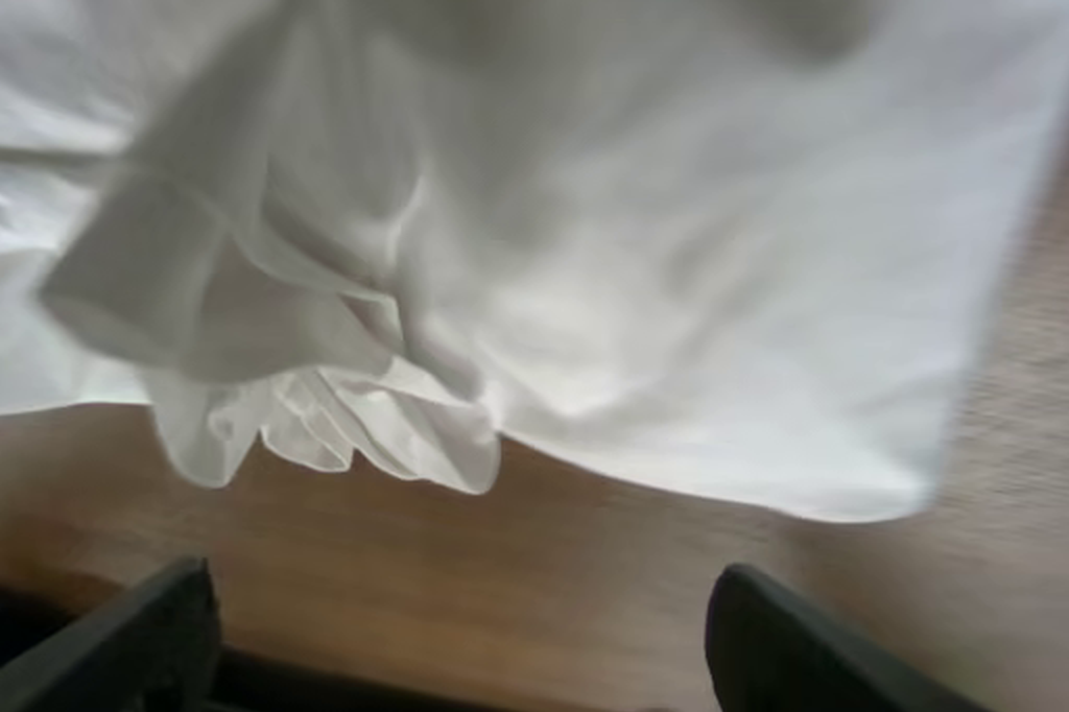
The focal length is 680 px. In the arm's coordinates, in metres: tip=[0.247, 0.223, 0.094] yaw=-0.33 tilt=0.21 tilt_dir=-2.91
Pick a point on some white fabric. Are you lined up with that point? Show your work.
White fabric: pixel (637, 245)
Going straight down, the gripper lands at: (529, 293)
Gap right in the picture ≈ 0.025 m
Gap up in the picture ≈ 0.013 m
Picture right, in the arm's axes = (cos(yaw), sin(yaw)) = (cos(-0.33), sin(-0.33)) = (0.946, -0.324)
Picture up, in the arm's axes = (-sin(yaw), cos(yaw)) = (0.324, 0.946)
Move = gap right × picture right + gap up × picture up = 0.025 × (0.946, -0.324) + 0.013 × (0.324, 0.946) = (0.028, 0.004) m
Goal = tip + move = (0.247, 0.223) + (0.028, 0.004) = (0.275, 0.227) m
Distance to move = √(0.028² + 0.004²) = 0.028 m
Lined up (within 0.02 m)? 0.028 ≥ 0.02, so no
